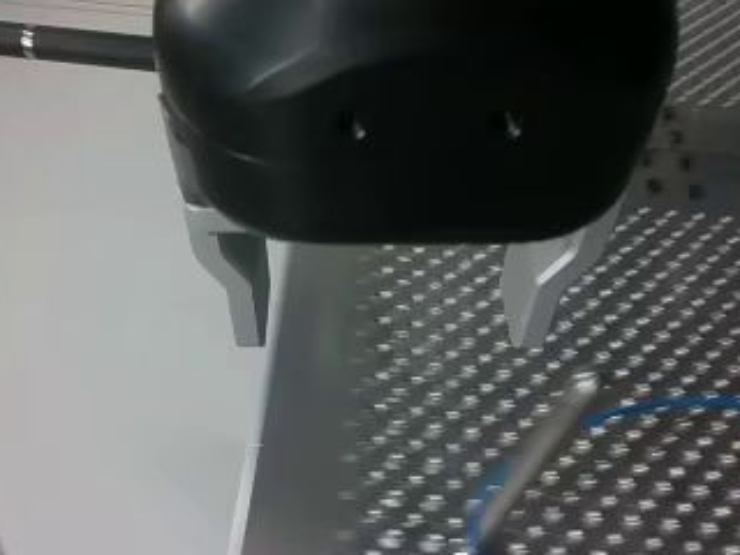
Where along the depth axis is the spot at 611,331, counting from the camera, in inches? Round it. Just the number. 17
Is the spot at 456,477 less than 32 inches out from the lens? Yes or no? Yes
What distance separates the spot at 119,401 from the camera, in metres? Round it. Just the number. 0.37
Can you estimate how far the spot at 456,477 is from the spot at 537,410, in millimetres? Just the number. 67
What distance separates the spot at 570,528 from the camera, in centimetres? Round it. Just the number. 36
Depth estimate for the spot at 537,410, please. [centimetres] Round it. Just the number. 40
